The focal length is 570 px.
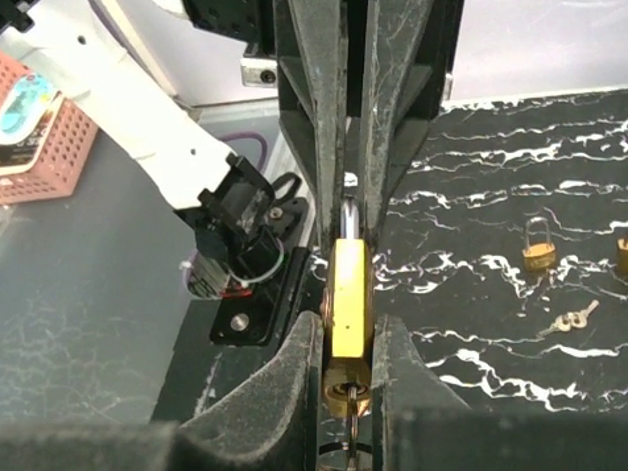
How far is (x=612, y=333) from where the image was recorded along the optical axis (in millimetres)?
471

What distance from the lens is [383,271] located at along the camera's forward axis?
23.74 inches

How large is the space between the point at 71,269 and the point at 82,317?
0.089 m

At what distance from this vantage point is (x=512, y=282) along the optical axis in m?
0.538

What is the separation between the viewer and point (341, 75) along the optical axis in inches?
6.43

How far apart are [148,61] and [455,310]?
592 millimetres

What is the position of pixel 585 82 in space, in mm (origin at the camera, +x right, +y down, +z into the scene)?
(335, -190, 677)

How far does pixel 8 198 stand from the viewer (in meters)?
0.914

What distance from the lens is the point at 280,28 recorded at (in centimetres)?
18.6

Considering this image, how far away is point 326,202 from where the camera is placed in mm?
160

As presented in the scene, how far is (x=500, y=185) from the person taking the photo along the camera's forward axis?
2.028 feet

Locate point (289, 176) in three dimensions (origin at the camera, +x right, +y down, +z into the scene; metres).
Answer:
(-0.027, -0.072, 0.718)

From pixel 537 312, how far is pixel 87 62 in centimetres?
43.5

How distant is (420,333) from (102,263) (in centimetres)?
44.2

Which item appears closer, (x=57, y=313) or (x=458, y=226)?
(x=458, y=226)

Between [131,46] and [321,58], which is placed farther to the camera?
[131,46]

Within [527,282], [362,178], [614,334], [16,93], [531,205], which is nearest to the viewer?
[362,178]
